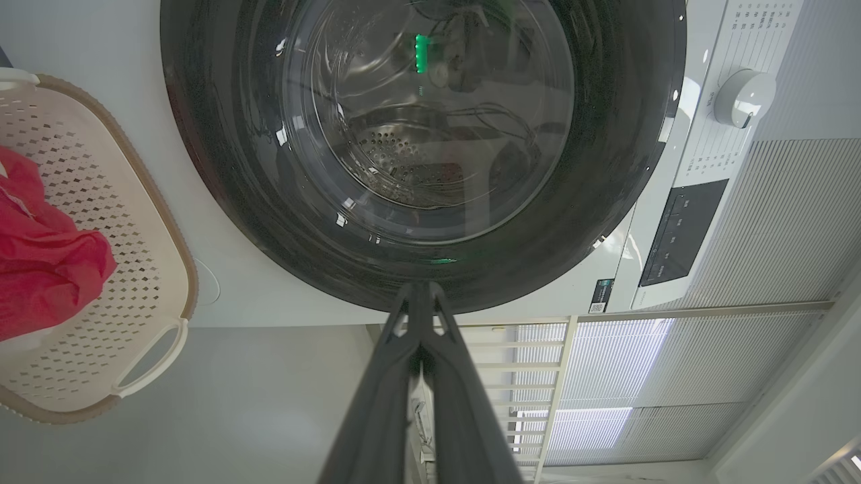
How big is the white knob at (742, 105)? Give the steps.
Physical size ≈ 5.7 cm
Endpoints: (737, 127), (752, 70)
Size in pixels = √((752 − 737)² + (127 − 70)²) = 59 px
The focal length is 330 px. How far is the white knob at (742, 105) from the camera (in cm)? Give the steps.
Depth = focal length × physical size ÷ size in pixels = 330 × 5.7 ÷ 59 = 31.9 cm
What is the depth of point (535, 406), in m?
1.930
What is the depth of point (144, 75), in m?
0.354
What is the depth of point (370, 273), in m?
0.448
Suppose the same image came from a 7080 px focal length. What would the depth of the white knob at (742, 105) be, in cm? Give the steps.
Depth = focal length × physical size ÷ size in pixels = 7080 × 5.7 ÷ 59 = 684.0 cm
